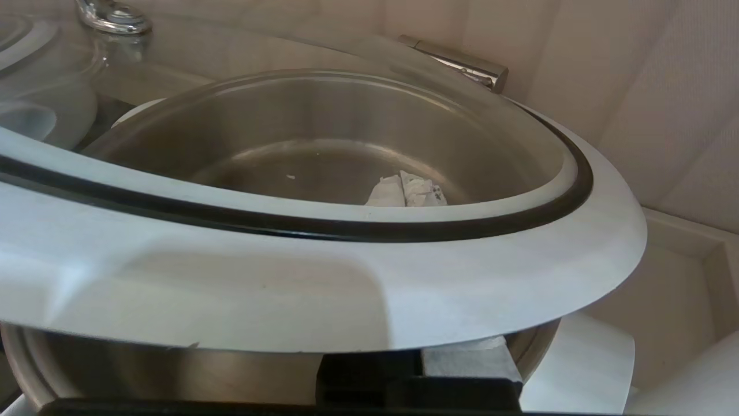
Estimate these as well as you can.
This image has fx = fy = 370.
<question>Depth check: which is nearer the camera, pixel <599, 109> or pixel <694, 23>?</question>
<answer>Closer: pixel <694, 23></answer>
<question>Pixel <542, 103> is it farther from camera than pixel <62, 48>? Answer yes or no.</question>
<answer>No</answer>
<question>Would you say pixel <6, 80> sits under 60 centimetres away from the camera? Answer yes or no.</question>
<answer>Yes</answer>
